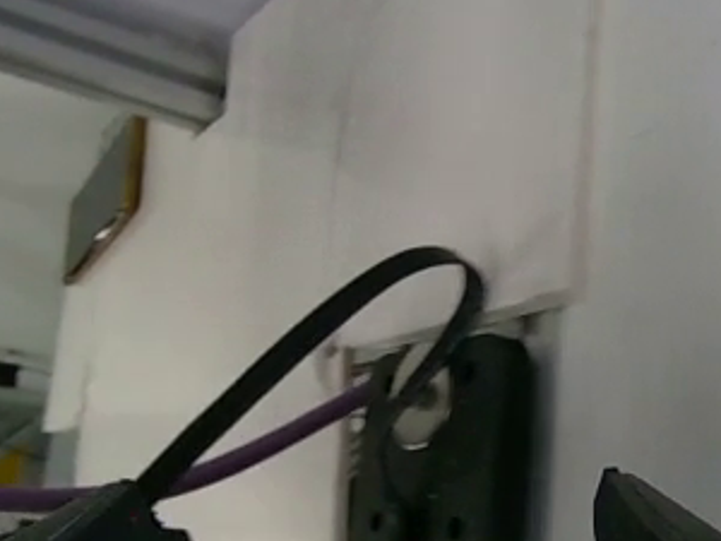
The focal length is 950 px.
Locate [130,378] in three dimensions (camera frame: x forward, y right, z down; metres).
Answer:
(0.569, -0.136, 0.065)

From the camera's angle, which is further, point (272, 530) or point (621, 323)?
point (272, 530)

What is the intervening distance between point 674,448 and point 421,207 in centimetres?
13.5

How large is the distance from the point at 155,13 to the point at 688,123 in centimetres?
33.2

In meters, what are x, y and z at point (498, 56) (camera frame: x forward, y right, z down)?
(0.285, 0.041, -0.062)

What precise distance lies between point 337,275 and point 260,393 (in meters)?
0.13

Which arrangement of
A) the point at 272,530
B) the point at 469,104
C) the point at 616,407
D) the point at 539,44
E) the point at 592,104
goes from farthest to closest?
1. the point at 272,530
2. the point at 469,104
3. the point at 539,44
4. the point at 592,104
5. the point at 616,407

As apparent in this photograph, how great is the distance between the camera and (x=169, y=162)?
0.57 meters

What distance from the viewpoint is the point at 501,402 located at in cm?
23.0

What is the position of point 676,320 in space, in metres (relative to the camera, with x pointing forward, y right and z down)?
(0.199, 0.067, 0.011)

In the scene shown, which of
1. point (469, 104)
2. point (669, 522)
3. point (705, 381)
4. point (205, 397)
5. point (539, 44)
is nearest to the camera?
point (669, 522)

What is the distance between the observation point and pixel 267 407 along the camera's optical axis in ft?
1.25

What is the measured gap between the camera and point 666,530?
109 mm

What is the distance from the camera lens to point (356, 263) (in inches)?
13.29

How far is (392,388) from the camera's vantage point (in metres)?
0.28

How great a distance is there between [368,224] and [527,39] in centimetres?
9.1

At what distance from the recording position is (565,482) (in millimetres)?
217

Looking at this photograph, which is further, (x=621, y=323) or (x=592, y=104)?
(x=592, y=104)

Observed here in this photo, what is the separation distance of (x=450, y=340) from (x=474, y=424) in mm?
29

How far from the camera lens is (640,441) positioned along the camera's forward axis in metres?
0.20

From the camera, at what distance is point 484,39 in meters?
0.29

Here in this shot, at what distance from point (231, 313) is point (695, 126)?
0.27 m

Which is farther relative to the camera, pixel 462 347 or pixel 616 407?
pixel 462 347
